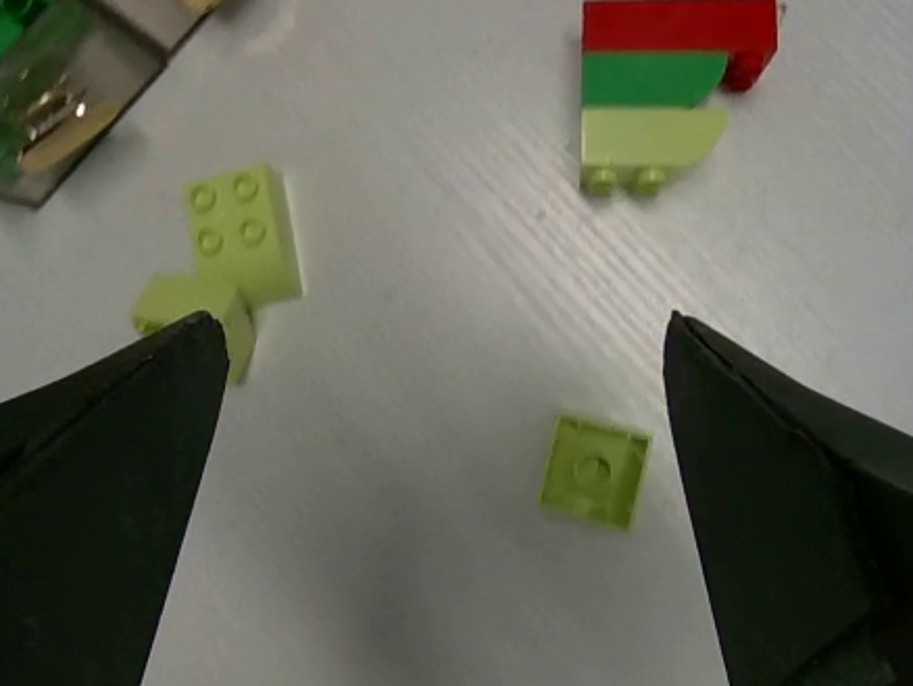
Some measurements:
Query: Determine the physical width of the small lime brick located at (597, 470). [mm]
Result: 31 mm
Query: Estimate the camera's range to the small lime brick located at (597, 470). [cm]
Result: 26.4 cm
